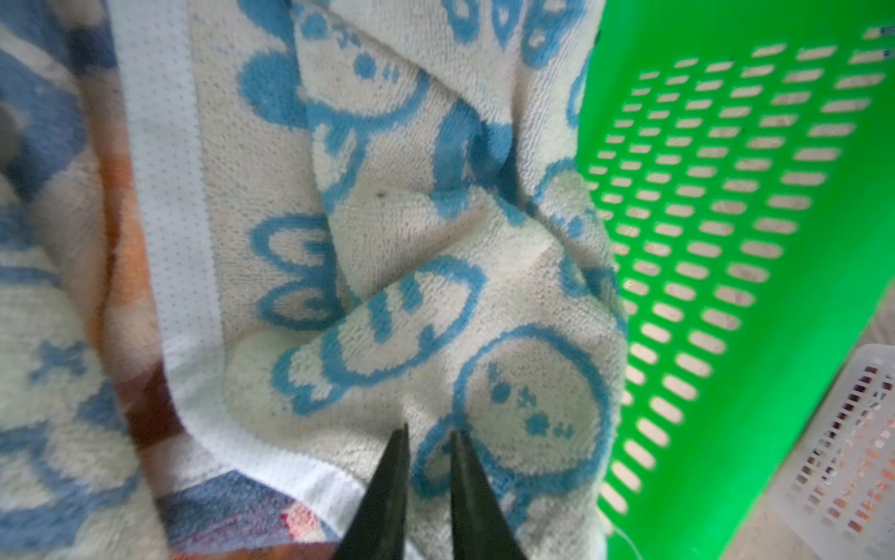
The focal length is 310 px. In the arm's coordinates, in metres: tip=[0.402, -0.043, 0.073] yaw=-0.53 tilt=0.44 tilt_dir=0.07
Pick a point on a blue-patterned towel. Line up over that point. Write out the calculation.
Blue-patterned towel: pixel (377, 243)
Spot straight below the gripper: (426, 446)
Gap right in the picture ≈ -0.010 m
Gap up in the picture ≈ 0.058 m
Picture right, in the arm's axes = (cos(yaw), sin(yaw)) = (cos(-0.53), sin(-0.53)) = (0.863, -0.506)
Picture up, in the arm's axes = (-sin(yaw), cos(yaw)) = (0.506, 0.863)
Move = gap right × picture right + gap up × picture up = -0.010 × (0.863, -0.506) + 0.058 × (0.506, 0.863) = (0.021, 0.055) m
Goal = tip + move = (0.402, -0.043) + (0.021, 0.055) = (0.423, 0.012) m
Length of the move = √(0.021² + 0.055²) = 0.059 m
Lined up already (within 0.02 m)? 0.059 ≥ 0.02, so no
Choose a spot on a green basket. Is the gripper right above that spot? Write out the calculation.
Green basket: pixel (738, 143)
Spot straight below the gripper: (426, 446)
Gap right in the picture ≈ 0.107 m
Gap up in the picture ≈ 0.086 m
Picture right, in the arm's axes = (cos(yaw), sin(yaw)) = (cos(-0.53), sin(-0.53)) = (0.863, -0.506)
Picture up, in the arm's axes = (-sin(yaw), cos(yaw)) = (0.506, 0.863)
Move = gap right × picture right + gap up × picture up = 0.107 × (0.863, -0.506) + 0.086 × (0.506, 0.863) = (0.136, 0.020) m
Goal = tip + move = (0.402, -0.043) + (0.136, 0.020) = (0.538, -0.023) m
Length of the move = √(0.136² + 0.020²) = 0.137 m
Lined up (within 0.02 m)? 0.137 ≥ 0.02, so no
